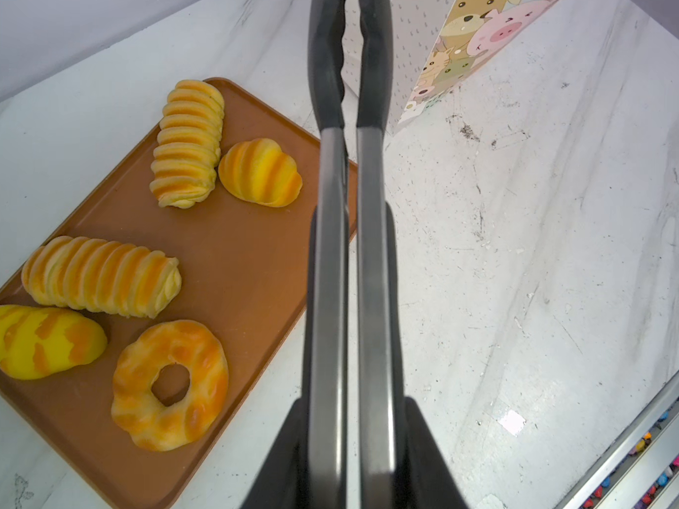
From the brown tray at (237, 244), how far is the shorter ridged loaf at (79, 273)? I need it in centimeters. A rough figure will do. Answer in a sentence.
Measured in 3D, the distance from the brown tray at (237, 244) to the shorter ridged loaf at (79, 273) is 14 cm.
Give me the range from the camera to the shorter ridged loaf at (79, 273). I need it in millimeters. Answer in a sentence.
The estimated depth of the shorter ridged loaf at (79, 273) from the camera is 318 mm.
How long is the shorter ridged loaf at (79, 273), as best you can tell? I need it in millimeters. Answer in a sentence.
The estimated length of the shorter ridged loaf at (79, 273) is 149 mm.
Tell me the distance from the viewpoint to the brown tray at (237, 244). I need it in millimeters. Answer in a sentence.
In camera coordinates, the brown tray at (237, 244) has a depth of 370 mm.
